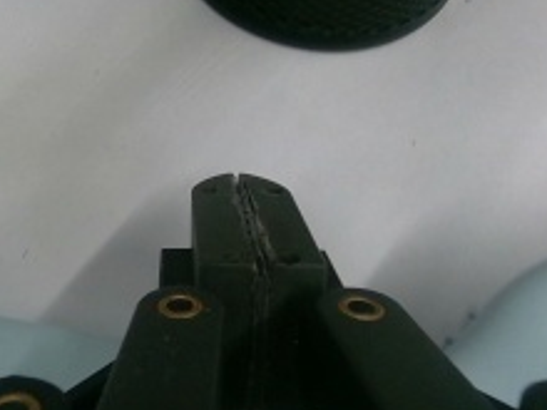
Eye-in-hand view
In the real scene, the surface at 356,279 and the surface at 361,393 are separated by 67 millimeters, point to point.
In camera coordinates, the surface at 361,393 has a depth of 61 millimeters.
The camera sees the surface at 135,162 at a depth of 126 millimeters.
For the surface at 503,8 versus the surface at 43,209, closer to the camera is the surface at 43,209.
The 3D distance between the surface at 135,162 and the surface at 503,8 comes to 114 millimeters.
Along the camera's viewing axis, the surface at 234,291 is 78 millimeters out.
Looking through the camera, the surface at 21,202 is about 117 millimeters away.
